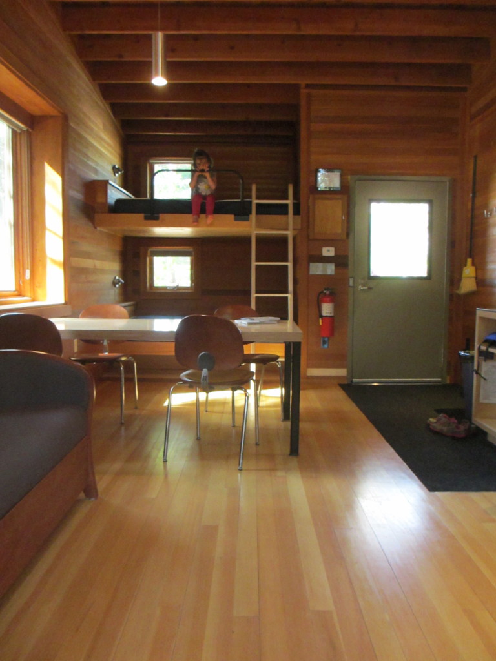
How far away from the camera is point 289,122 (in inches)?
253

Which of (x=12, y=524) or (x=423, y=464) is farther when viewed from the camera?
(x=423, y=464)

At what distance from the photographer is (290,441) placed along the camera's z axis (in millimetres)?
2984

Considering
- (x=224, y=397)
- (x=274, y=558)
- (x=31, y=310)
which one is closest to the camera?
(x=274, y=558)

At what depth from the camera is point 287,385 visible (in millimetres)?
3637

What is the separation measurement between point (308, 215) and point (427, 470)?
10.1ft

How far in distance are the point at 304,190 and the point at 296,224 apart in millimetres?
368

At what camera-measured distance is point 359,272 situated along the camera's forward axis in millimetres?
5156

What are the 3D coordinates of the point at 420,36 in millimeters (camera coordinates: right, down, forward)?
(1521, -2590, 4508)

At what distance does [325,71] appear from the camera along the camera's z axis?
4941mm

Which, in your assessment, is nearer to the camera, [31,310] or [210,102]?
[31,310]

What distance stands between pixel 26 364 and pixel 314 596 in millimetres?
1392

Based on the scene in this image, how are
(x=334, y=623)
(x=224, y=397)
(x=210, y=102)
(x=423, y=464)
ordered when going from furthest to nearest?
(x=210, y=102) → (x=224, y=397) → (x=423, y=464) → (x=334, y=623)

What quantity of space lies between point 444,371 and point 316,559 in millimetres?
3815

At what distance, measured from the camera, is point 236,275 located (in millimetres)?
6809

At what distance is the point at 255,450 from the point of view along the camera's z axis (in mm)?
3070

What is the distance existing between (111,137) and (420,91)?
11.1 ft

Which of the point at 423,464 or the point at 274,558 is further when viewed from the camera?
the point at 423,464

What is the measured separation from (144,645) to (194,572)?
378 mm

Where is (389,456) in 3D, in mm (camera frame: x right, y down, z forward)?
(829, 738, 3008)

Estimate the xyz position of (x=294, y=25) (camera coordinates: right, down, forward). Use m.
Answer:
(0.37, -2.47, 4.14)

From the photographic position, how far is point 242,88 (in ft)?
18.6

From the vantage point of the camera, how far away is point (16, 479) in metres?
1.56
